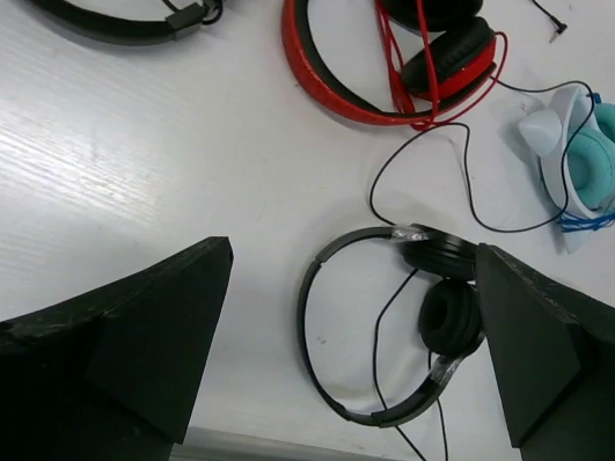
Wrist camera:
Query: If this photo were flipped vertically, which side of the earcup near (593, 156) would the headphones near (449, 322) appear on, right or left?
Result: Left.
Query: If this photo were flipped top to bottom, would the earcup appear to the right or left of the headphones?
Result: Right.
